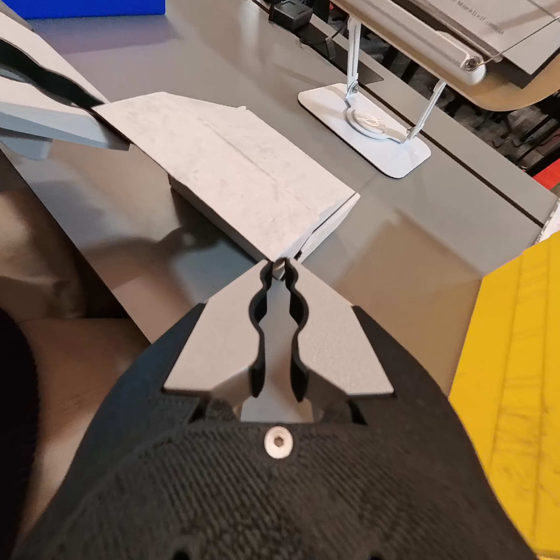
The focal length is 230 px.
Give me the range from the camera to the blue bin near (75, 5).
32 cm.
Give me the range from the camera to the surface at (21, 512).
16 cm.
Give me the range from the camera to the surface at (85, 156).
23 cm.
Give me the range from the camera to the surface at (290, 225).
14 cm.
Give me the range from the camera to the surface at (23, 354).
19 cm.
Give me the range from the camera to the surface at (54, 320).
23 cm.
